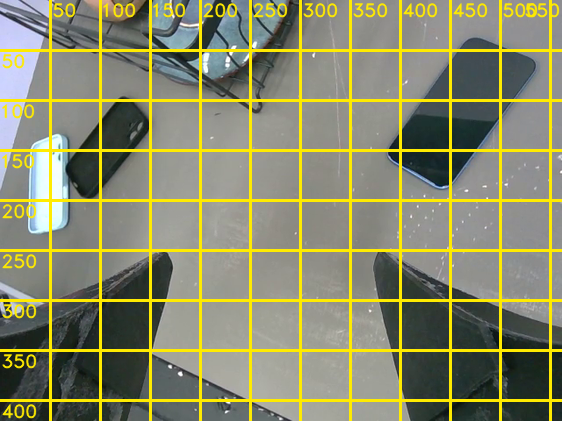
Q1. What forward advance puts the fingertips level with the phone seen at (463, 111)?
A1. 20.6 cm

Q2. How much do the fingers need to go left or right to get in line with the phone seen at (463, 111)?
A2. Right: 18.1 cm

